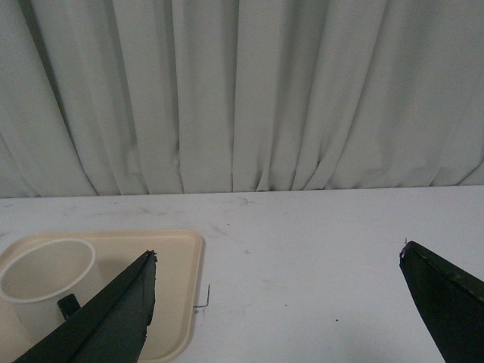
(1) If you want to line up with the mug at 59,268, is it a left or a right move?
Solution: left
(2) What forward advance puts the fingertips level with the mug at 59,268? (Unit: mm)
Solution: about 191 mm
